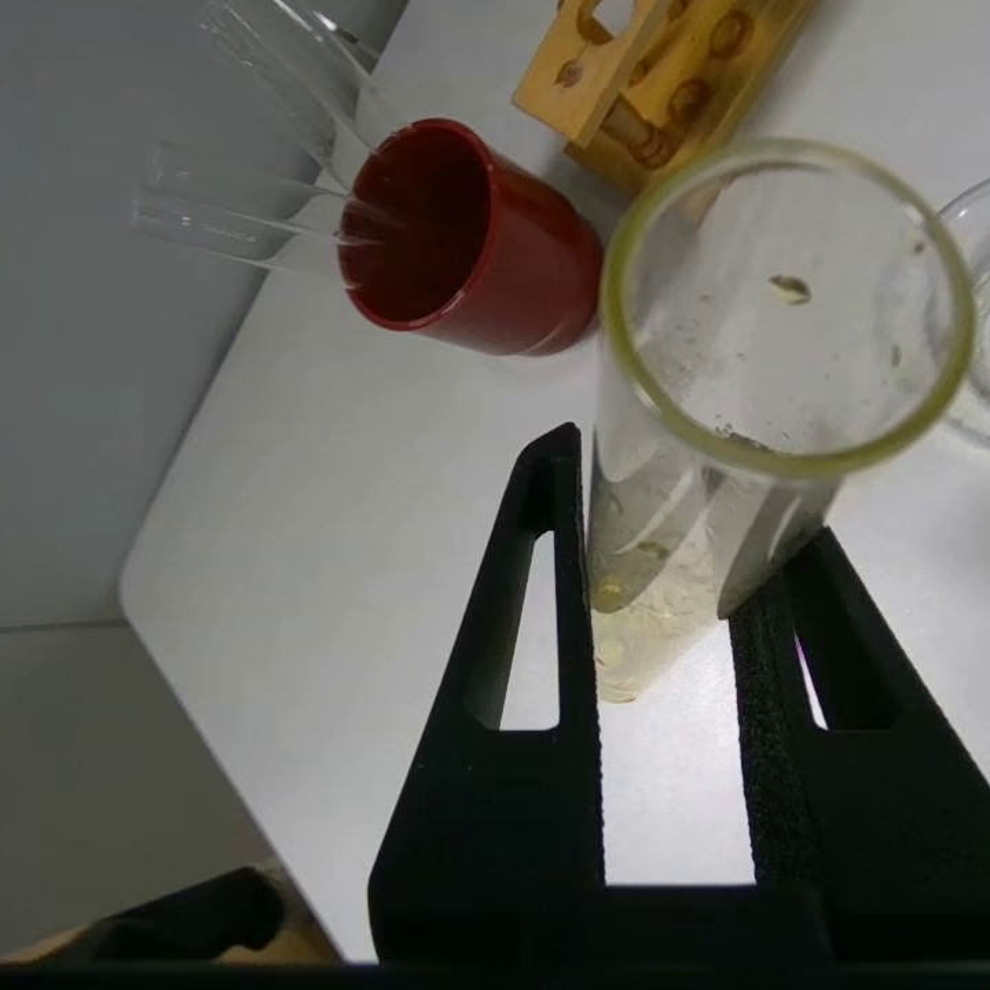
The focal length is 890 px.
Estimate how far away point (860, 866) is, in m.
0.069
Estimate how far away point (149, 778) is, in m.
0.761
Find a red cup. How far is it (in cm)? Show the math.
Pixel: (476, 297)
Edge pixels: (450, 341), (495, 152)
Size in pixels = sqrt((495 - 450)**2 + (341 - 152)**2) = 194 px
Real size ~ 7.2 cm
Distance = focal length * real size / size in pixels = 890 * 7.2 / 194 = 33.0 cm
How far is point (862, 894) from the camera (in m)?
0.067
